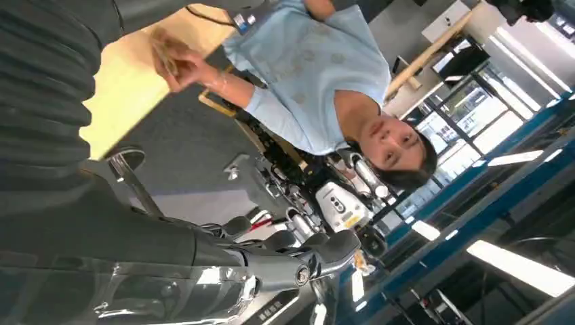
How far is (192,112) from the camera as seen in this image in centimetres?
219.2

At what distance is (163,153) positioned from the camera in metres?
2.32

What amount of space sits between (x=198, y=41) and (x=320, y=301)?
15.457 feet

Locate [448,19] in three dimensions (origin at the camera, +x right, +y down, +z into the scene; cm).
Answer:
(118.9, -107.9, 214.9)

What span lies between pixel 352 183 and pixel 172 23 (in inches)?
70.03

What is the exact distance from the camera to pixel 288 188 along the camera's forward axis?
2.14m

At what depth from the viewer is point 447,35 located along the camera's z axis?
2180 millimetres

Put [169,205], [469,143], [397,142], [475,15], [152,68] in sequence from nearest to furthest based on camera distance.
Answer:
1. [152,68]
2. [397,142]
3. [475,15]
4. [169,205]
5. [469,143]

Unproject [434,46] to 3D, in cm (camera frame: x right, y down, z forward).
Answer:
(112.5, -91.2, 223.5)

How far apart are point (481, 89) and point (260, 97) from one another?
15.111ft

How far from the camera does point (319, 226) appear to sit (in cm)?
205.8

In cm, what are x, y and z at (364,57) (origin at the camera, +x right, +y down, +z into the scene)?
(22.7, -32.0, 86.7)

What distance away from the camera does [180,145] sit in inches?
94.92

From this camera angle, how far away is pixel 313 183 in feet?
6.91

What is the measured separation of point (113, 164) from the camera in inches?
77.43

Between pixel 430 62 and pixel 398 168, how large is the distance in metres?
2.20

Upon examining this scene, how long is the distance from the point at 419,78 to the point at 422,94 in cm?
14.7

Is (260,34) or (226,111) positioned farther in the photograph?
(226,111)

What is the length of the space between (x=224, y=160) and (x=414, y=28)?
2287 millimetres

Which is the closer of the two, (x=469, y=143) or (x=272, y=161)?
(x=272, y=161)

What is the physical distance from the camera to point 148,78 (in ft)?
1.82

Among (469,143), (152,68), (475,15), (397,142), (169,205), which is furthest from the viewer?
(469,143)

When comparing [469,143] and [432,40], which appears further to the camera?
[469,143]
